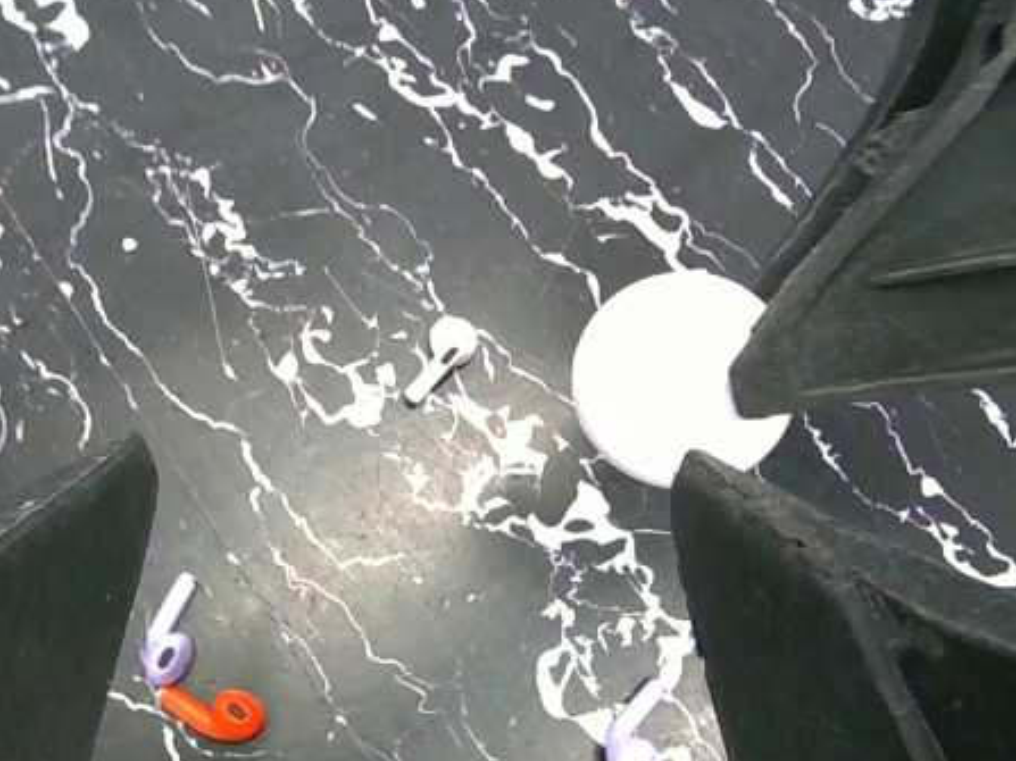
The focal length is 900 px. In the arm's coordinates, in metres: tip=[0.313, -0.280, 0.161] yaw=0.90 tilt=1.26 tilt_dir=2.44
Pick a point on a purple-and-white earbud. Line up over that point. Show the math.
Purple-and-white earbud: at (633, 757)
Where the gripper would land: (371, 583)
Error right in the image ≈ 0.078 m
Error up in the image ≈ -0.050 m
Image right, in the arm's axes = (cos(yaw), sin(yaw)) = (cos(0.90), sin(0.90)) = (0.622, 0.783)
Image up, in the arm's axes = (-sin(yaw), cos(yaw)) = (-0.783, 0.622)
Move = error right × image right + error up × image up = 0.078 × (0.622, 0.783) + (-0.050) × (-0.783, 0.622) = (0.088, 0.030) m
Goal = tip + move = (0.313, -0.280) + (0.088, 0.030) = (0.401, -0.250) m
Length of the move = √(0.088² + 0.030²) = 0.093 m
Lined up before the move (within 0.02 m)? 0.093 ≥ 0.02, so no
